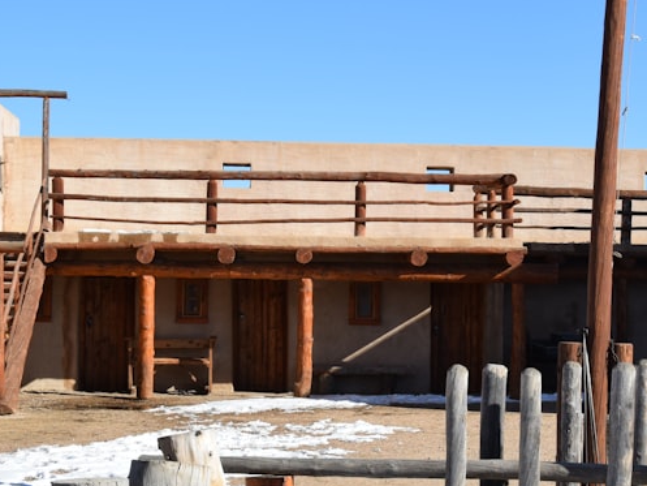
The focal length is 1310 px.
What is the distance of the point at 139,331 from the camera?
20.1m

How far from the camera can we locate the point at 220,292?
72.8ft

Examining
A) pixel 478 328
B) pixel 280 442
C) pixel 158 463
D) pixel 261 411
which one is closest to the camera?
pixel 158 463

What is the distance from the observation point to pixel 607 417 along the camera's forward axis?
9365 millimetres

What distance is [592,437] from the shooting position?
30.5ft

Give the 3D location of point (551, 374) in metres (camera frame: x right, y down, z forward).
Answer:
(3.86, 2.23, 21.98)

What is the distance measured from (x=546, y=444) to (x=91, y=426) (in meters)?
5.66

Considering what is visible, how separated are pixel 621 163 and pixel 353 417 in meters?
9.68

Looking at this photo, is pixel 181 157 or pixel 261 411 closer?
pixel 261 411

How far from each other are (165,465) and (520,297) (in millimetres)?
14611

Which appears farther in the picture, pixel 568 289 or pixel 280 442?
pixel 568 289

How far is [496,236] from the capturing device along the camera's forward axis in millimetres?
23636

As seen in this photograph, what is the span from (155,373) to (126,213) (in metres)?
3.60

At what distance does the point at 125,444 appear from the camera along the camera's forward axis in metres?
14.0

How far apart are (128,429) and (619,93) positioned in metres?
8.27

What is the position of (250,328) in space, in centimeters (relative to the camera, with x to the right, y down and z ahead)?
(-122, 145, 2216)

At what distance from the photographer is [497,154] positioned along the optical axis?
24.3 metres

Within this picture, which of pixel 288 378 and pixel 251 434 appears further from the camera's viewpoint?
pixel 288 378

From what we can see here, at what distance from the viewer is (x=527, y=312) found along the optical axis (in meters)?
22.7

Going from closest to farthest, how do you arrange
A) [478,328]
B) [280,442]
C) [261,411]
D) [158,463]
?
[158,463] < [280,442] < [261,411] < [478,328]

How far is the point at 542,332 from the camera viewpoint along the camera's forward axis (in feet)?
74.6

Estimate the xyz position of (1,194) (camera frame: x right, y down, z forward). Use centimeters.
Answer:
(-569, -85, 2374)

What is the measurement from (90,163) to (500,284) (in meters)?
7.71
